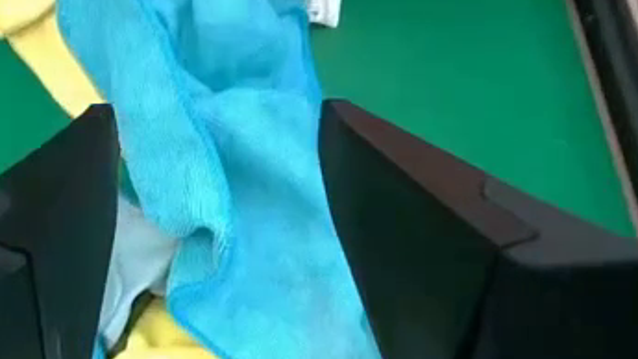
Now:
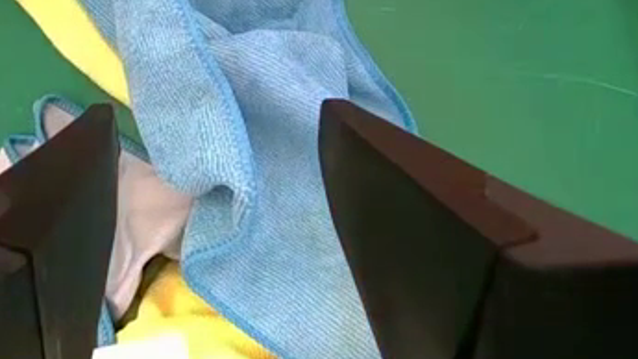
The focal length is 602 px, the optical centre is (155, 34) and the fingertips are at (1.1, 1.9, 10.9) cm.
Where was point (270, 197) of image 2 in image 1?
[246, 239]
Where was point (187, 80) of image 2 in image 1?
[175, 133]
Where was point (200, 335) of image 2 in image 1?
out of view
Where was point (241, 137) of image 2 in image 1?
[221, 185]
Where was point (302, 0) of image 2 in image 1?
[277, 63]
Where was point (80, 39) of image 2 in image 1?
[77, 94]
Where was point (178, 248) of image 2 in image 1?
[163, 285]
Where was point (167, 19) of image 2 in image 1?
[157, 78]
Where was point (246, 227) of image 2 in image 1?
[224, 265]
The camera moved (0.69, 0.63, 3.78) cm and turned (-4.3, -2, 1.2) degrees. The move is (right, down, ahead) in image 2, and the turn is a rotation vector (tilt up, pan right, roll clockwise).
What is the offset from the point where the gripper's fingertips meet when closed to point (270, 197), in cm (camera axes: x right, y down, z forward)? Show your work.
Same point in image 1: (246, 239)
Lens distortion: small
Corrected for the turn = (246, 239) rotated by (4.3, 2, -1.2) degrees = (269, 189)
Shift in y = 189 - 197 = -8 px, too small to triangulate
Estimated depth ≈ 26.1 cm
Right of the camera = (x - centre x) · depth / focal length = (270 - 155) · 26.1 / 602 = 5.0 cm
Down from the camera = (y - centre y) · depth / focal length = (197 - 34) · 26.1 / 602 = 7.1 cm
From the fingertips = (right, down, depth) - fingertips = (5.0, 7.1, 26.1) - (1.1, 1.9, 10.9) = (3.9, 5.2, 15.2) cm
Between the fingers? no
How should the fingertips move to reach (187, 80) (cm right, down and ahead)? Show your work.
Same point in image 1: (175, 133)
Lens distortion: small
Corrected for the turn = (175, 133) rotated by (4.3, 2, -1.2) degrees = (197, 87)
Shift in x = 197 - 187 = 10 px
Pixels from centre = 197 - 155 = 42 px
Depth = (focal length · move right - pixels from centre · move ahead) / shift = (602 · 0.69 - 42 · 3.78) / 10 = (415.38 - 158.76) / 10 = 256.62 / 10 = 25.7 cm
Right of the camera = (x - centre x) · depth / focal length = (187 - 155) · 25.7 / 602 = 1.4 cm
Down from the camera = (y - centre y) · depth / focal length = (80 - 34) · 25.7 / 602 = 2.0 cm
From the fingertips = (right, down, depth) - fingertips = (1.4, 2.0, 25.7) - (1.1, 1.9, 10.9) = (0.3, 0.1, 14.8) cm
Between the fingers? no
